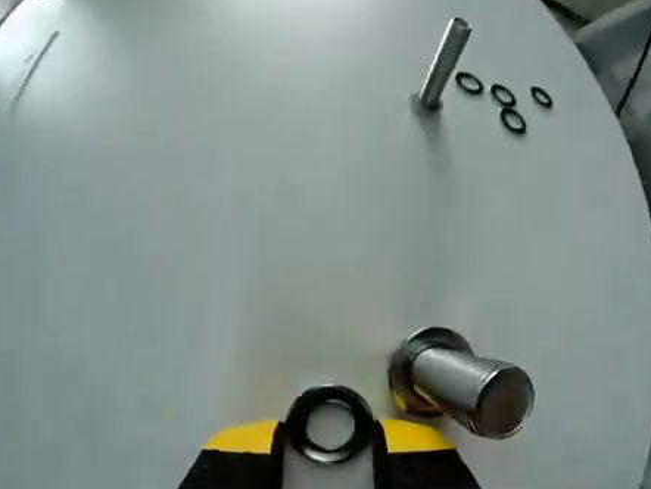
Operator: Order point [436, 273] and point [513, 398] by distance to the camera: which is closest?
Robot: point [513, 398]
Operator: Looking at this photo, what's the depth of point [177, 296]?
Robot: 12.5 cm
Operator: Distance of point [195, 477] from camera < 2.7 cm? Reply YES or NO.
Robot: NO
